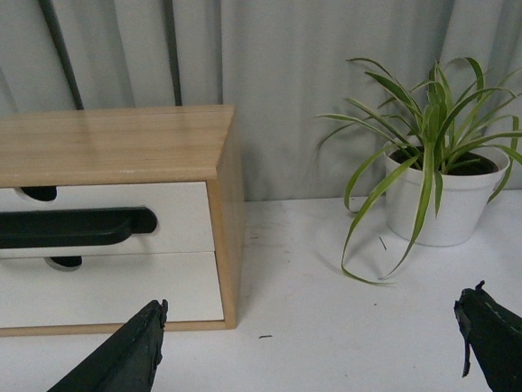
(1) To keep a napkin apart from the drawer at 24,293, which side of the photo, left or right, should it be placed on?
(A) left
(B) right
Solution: B
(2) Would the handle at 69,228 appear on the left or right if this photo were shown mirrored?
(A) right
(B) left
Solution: A
